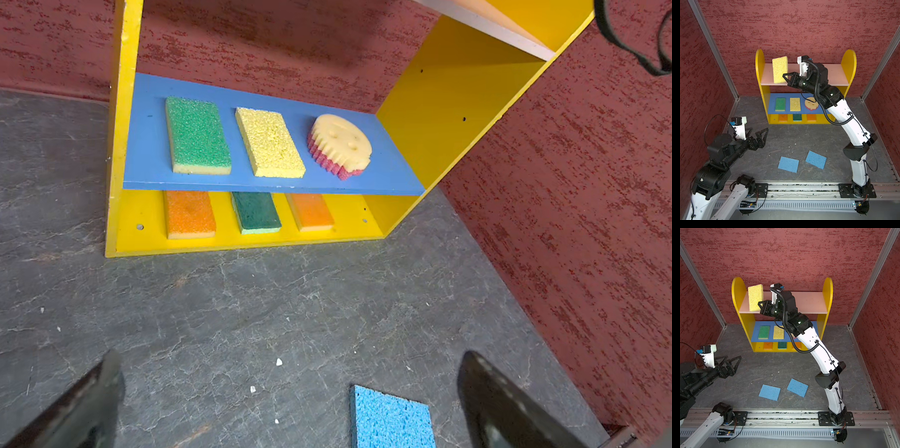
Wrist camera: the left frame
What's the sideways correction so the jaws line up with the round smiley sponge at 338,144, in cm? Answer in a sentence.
Measured sideways from the fingers, the position of the round smiley sponge at 338,144 is 7.9 cm right.
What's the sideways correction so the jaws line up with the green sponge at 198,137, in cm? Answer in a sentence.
Measured sideways from the fingers, the position of the green sponge at 198,137 is 11.2 cm left.
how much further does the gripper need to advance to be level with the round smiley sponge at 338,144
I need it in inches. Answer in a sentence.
Along the gripper's pointing direction, the round smiley sponge at 338,144 lies ahead of the fingertips by 16.5 in.
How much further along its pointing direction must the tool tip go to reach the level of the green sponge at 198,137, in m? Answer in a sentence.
Counting only the direction the gripper points, the green sponge at 198,137 is ahead of the jaw tips by 0.345 m.
